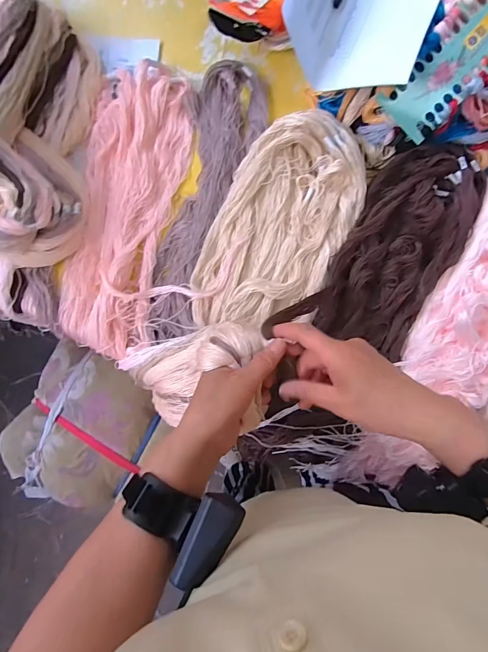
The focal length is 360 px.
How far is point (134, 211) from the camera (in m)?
0.491
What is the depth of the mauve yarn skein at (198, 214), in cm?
50.6
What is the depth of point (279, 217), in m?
0.471
